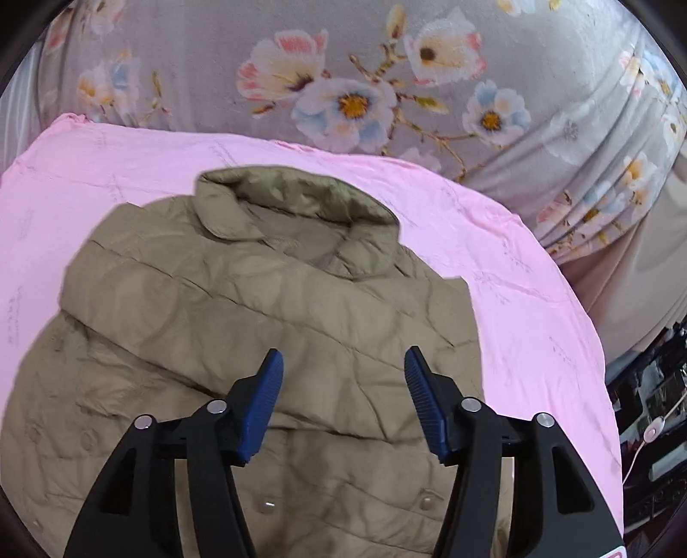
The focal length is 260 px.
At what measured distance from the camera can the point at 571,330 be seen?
42.1 cm

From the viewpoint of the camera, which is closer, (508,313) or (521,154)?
(508,313)

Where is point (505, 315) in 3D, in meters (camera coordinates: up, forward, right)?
(-0.050, 0.381, 0.266)

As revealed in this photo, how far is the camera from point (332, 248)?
0.334 meters

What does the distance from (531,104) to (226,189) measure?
2.103 ft

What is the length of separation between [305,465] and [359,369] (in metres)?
0.090

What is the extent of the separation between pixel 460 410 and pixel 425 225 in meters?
0.460

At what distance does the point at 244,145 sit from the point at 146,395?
48.2 cm

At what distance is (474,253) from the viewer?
48.3 cm

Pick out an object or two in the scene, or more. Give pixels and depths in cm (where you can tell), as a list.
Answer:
- pink sheet (494, 258): 50.3 cm
- khaki quilted jacket (258, 326): 20.5 cm
- grey floral bedcover (365, 86): 42.6 cm
- white cable (653, 429)

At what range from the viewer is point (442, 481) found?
16.1cm

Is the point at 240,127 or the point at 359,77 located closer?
the point at 359,77

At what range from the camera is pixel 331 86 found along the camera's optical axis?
0.429 metres

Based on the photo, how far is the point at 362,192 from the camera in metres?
0.341

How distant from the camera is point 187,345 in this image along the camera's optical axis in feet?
0.593

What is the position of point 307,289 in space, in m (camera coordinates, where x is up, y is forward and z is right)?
(-0.003, 0.236, -0.033)

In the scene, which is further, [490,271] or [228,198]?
[490,271]

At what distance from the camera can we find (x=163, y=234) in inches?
10.06
